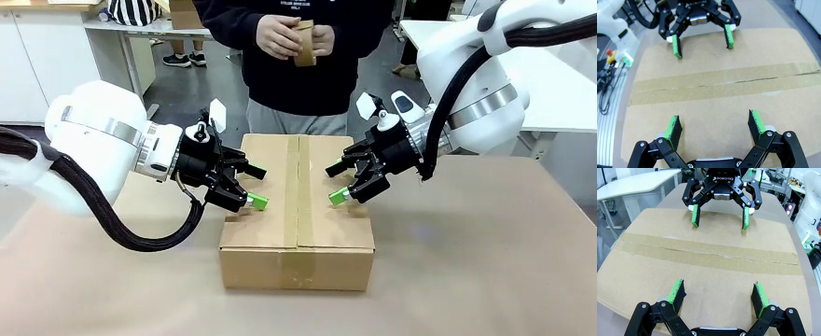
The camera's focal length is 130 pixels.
Input: Which is at less depth: the spot at (669,174) or the box at (649,269)?
Output: Closer: the box at (649,269)
Input: Now determine: the spot at (617,269) or the spot at (659,231), which is farther from the camera?
Output: That would be the spot at (659,231).
Input: The spot at (713,241) vs the spot at (679,177), which is nearer the lens?
Output: Closer: the spot at (713,241)
Input: Could you tell me how far apart the spot at (669,174) and the box at (649,269) really are?
Output: Roughly 1076 millimetres.
Input: Which is nearer to the camera, would you say: the spot at (622,285) or the spot at (672,305)?
Output: The spot at (672,305) is in front.
